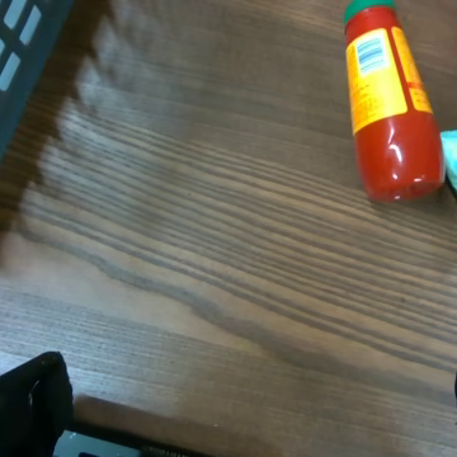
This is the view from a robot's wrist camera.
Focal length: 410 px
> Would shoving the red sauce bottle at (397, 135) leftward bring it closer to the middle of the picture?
Yes
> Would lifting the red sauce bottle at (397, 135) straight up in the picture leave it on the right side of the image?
Yes
